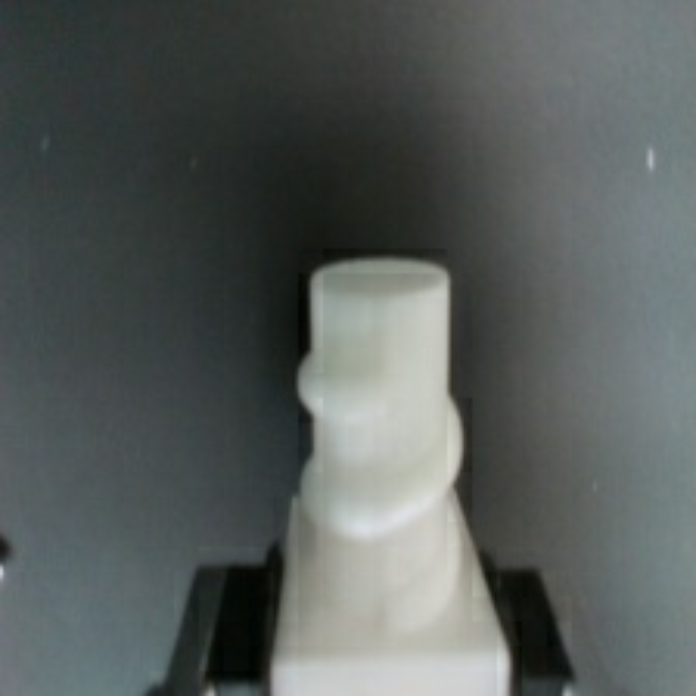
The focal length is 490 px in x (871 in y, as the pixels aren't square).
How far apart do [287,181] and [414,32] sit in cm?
2.7

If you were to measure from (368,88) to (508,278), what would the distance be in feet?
0.114

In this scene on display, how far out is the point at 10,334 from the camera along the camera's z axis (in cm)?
9.2

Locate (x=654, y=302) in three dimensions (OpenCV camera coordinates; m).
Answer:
(0.062, -0.005, 0.101)

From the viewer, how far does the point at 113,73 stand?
85 millimetres

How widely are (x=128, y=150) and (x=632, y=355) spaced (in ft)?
0.332

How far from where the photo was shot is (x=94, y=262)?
0.091 metres

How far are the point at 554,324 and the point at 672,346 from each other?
0.086 feet

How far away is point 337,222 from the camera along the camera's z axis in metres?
0.093

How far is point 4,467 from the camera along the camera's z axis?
97 mm

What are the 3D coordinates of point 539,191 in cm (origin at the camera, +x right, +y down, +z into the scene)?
(3.6, -1.6, 9.5)

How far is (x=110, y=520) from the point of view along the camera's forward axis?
0.329ft

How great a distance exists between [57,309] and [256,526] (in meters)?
0.044

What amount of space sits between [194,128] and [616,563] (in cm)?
10.4

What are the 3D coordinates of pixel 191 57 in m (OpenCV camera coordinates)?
(-0.028, -0.028, 0.086)

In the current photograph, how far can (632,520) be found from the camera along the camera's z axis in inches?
4.32

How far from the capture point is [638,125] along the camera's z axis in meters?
0.094

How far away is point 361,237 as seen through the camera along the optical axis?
9.4 centimetres
